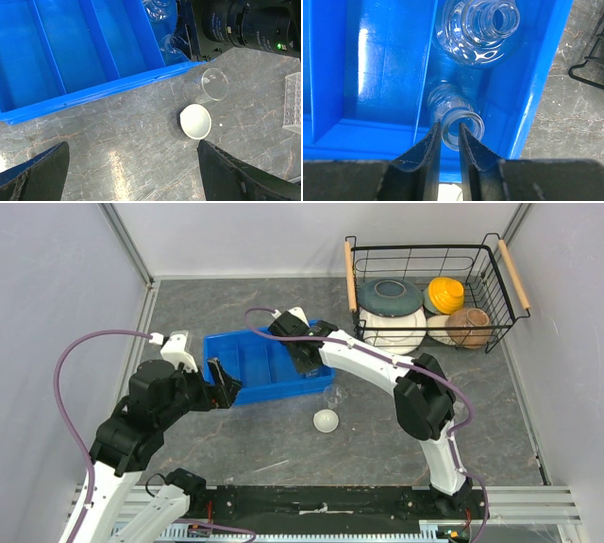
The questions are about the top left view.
The true width of the smooth white round dish seen at column 195, row 120 is 6.6 cm.
The distance from the grey marbled worktop seen at column 119, row 170 to the smooth white round dish seen at column 195, row 120 is 16.8 cm.
